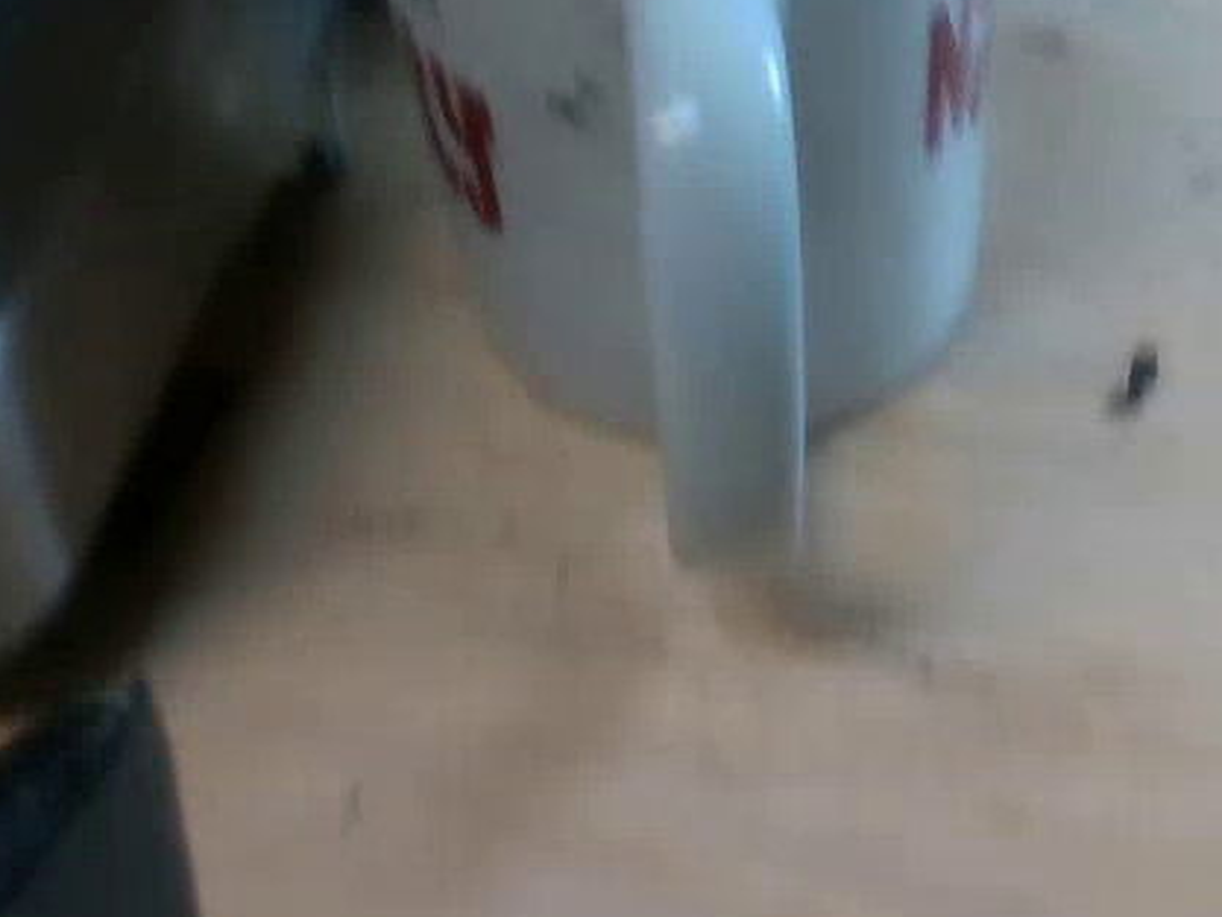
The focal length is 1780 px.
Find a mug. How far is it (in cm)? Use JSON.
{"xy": [660, 139], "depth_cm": 17.7}
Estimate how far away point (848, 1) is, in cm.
20.3
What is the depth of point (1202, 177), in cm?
29.2
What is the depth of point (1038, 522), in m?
0.247
